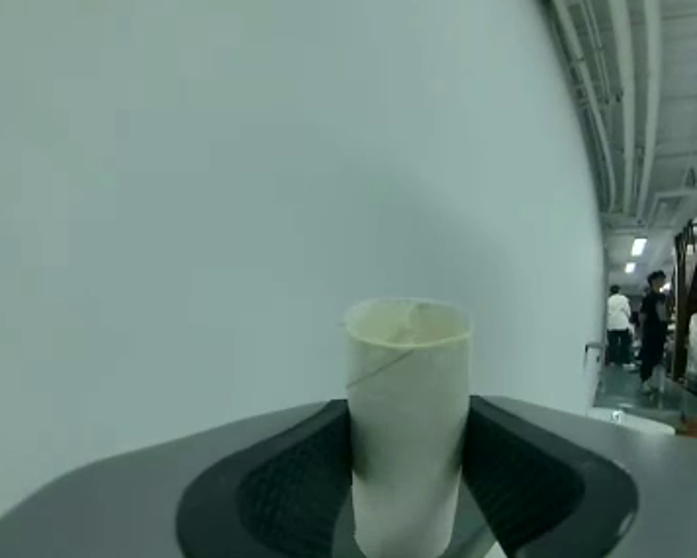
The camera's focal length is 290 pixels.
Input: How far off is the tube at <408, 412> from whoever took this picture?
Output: 80 millimetres
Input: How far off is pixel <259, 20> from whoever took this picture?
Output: 123 millimetres
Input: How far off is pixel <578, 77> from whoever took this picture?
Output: 1188 millimetres
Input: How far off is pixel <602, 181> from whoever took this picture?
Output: 2229 millimetres
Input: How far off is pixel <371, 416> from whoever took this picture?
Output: 85 millimetres
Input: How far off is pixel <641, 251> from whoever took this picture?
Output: 3119 millimetres
